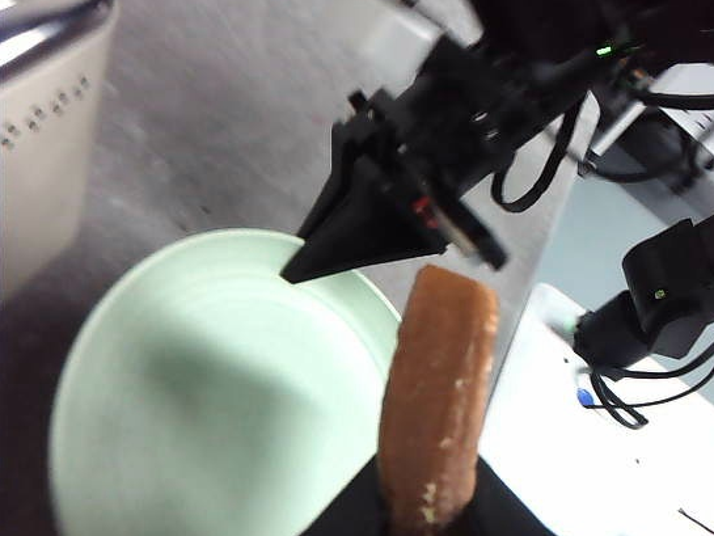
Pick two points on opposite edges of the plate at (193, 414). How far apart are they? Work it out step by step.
Actual span ≈ 17.6 cm
Opposite edges: (61, 535), (363, 274)
Span in pixels = sqrt((363 - 61)^2 + (535 - 274)^2) = 399 px
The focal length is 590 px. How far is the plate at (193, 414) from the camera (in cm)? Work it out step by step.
Depth = focal length * actual span / span in pixels = 590 * 17.6 / 399 = 26.0 cm
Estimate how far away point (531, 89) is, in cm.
27.5
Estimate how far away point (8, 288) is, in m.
0.306
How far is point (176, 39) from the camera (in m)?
0.503
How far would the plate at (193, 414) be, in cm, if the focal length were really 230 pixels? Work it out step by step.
Depth = focal length * actual span / span in pixels = 230 * 17.6 / 399 = 10.1 cm
